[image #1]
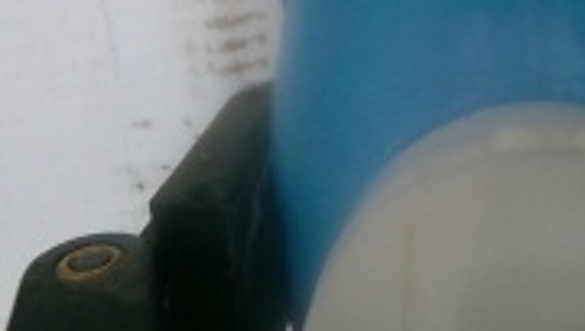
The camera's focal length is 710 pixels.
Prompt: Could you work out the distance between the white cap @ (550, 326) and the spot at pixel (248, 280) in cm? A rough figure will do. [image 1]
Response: 4

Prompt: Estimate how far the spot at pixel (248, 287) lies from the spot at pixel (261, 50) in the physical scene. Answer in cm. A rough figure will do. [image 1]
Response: 27

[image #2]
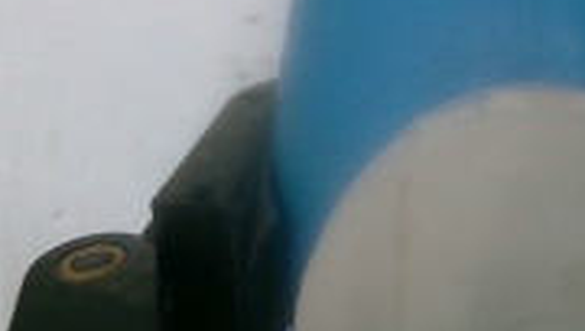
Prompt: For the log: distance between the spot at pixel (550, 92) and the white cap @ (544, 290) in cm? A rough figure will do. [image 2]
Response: 2

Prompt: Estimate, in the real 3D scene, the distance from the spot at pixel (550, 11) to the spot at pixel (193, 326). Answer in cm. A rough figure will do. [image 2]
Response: 5

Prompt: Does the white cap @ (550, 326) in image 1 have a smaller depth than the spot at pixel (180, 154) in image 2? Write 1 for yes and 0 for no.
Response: 1

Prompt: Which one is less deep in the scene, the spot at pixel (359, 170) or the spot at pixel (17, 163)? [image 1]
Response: spot at pixel (359, 170)

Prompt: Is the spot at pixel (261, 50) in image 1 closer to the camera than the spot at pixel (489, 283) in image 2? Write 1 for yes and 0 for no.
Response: 0

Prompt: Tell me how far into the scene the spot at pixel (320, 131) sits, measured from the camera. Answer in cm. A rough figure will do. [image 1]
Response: 7

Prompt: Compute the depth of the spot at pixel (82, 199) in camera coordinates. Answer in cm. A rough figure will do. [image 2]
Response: 45

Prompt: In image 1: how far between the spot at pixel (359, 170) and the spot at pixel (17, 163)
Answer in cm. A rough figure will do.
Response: 35

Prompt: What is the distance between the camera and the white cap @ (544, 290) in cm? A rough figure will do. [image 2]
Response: 5

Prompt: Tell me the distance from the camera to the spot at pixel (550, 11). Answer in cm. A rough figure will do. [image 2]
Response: 7

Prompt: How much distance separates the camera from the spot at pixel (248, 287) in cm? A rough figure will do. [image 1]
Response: 8

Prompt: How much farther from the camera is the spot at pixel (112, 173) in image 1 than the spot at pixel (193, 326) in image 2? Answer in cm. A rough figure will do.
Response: 30

